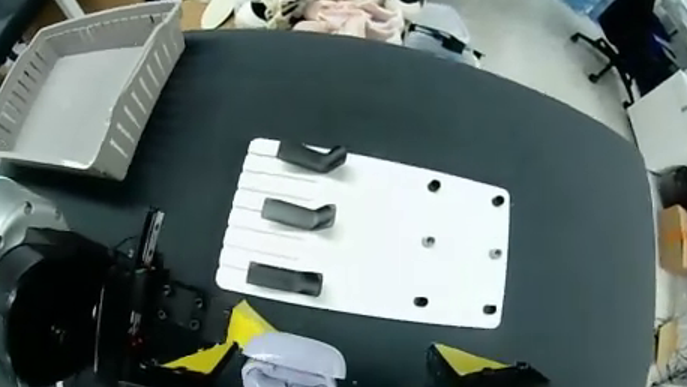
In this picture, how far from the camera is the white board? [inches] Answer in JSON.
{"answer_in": 12.2}
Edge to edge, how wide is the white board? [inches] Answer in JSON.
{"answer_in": 6.3}
